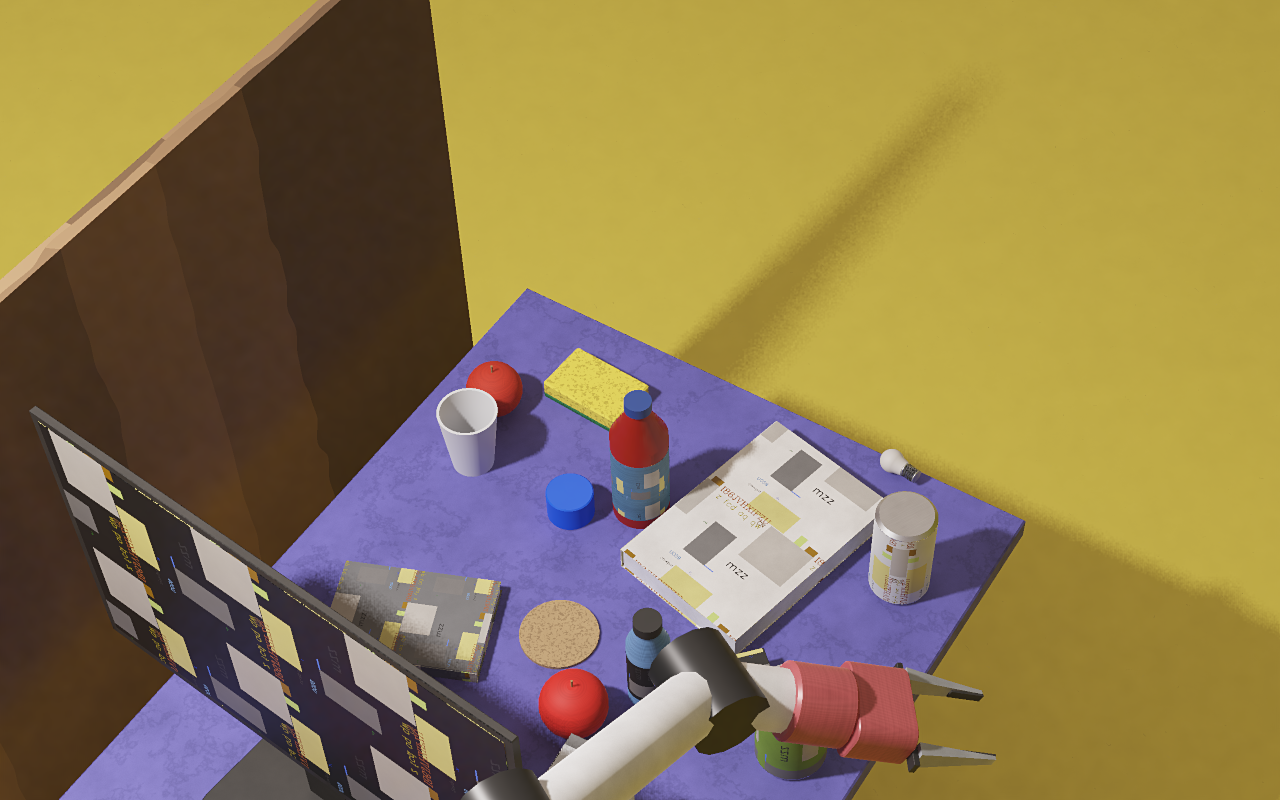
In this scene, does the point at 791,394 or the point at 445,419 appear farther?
the point at 791,394

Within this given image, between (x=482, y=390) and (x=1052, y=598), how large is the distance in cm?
100.9

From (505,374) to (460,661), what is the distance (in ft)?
1.199

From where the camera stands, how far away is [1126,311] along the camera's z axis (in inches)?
130.38

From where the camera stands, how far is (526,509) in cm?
233.0

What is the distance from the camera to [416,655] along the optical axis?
2.187m

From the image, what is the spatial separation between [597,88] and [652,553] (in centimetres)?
160.6

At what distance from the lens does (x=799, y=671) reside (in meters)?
1.812

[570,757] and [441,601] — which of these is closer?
[570,757]

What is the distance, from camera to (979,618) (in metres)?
2.943

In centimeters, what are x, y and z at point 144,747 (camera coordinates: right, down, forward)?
(-51.0, 35.8, 214.3)

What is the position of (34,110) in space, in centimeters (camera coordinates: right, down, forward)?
(-107.0, -51.2, 367.7)

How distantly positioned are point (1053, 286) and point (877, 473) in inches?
43.60

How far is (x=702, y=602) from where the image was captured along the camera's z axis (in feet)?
7.234

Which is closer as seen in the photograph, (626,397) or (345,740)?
(345,740)

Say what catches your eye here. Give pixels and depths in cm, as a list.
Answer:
- book (754, 536): 225.9 cm
- bottle (639, 462): 221.7 cm

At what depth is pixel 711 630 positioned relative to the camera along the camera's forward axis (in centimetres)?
181.3

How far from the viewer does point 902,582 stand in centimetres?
219.9
